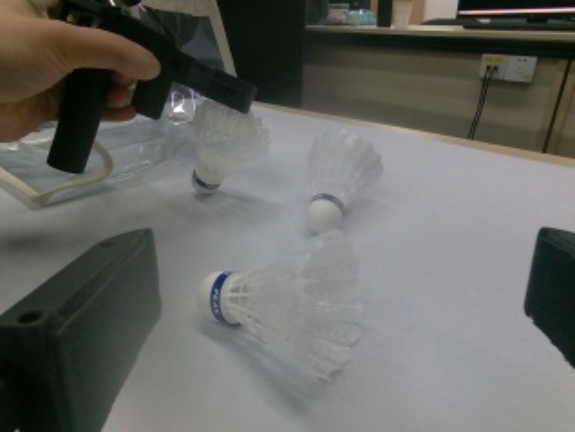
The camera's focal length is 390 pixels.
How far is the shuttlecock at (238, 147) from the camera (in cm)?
30.9
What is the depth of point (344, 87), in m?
1.703
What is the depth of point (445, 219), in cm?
30.1
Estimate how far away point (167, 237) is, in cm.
28.0
